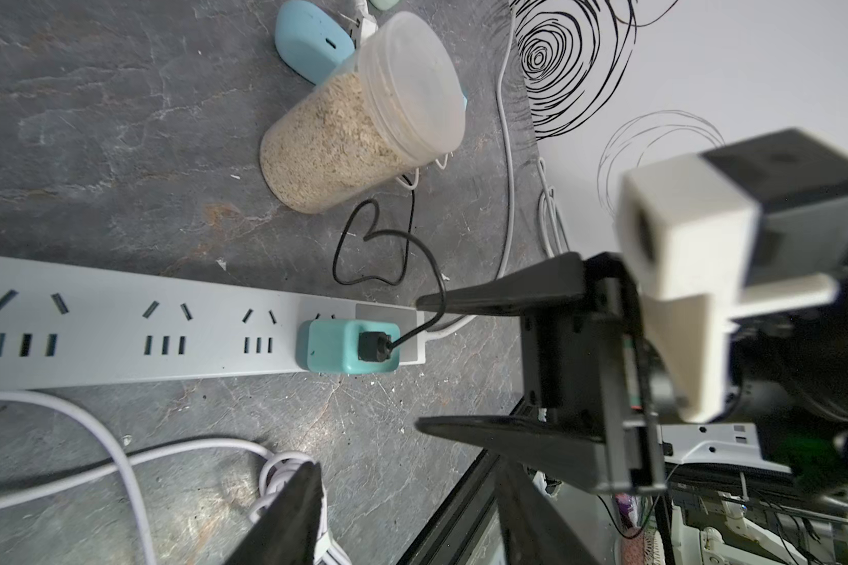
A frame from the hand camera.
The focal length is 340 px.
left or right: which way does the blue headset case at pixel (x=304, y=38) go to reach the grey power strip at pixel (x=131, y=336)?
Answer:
Left.
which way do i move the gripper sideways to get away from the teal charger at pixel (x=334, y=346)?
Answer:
Right.
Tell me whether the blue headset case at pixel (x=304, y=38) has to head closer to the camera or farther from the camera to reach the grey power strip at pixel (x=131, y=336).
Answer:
Closer.
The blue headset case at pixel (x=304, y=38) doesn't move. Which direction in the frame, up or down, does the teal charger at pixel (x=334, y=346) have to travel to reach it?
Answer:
Up.
